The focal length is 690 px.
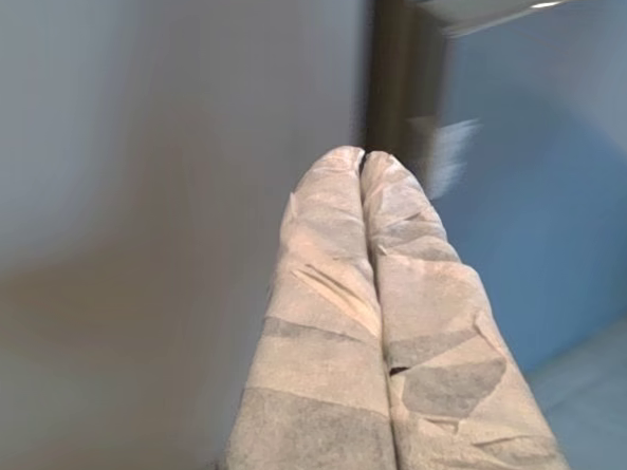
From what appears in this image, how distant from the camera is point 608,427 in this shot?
47.19 inches

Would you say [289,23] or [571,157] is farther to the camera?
[571,157]

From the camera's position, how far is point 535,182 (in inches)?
31.97

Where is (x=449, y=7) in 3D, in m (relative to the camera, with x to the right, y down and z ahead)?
(0.118, -0.201, 0.615)

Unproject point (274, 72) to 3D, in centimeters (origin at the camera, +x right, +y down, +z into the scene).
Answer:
(-3.7, -14.6, 61.9)

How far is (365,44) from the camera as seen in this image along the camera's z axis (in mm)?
666

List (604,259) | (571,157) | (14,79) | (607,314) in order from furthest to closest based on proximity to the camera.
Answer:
1. (607,314)
2. (604,259)
3. (571,157)
4. (14,79)

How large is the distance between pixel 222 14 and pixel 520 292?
628mm

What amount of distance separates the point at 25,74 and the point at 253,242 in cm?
32.1

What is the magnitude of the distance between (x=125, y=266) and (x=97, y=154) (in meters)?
0.14

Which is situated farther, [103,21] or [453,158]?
[453,158]

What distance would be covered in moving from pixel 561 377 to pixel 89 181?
3.150 ft

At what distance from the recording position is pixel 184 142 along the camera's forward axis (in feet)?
2.03

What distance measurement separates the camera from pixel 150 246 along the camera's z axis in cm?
68.2

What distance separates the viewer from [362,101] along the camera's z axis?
714mm

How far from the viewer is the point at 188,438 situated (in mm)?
958

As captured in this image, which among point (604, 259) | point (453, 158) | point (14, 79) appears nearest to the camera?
point (14, 79)

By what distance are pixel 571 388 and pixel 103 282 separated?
35.07 inches

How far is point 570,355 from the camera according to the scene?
1.29 metres

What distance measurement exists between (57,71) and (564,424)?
3.322 feet

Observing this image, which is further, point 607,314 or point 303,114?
point 607,314

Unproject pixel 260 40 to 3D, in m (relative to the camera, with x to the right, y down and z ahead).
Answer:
(-0.047, -0.166, 0.589)

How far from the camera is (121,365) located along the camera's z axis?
0.78m
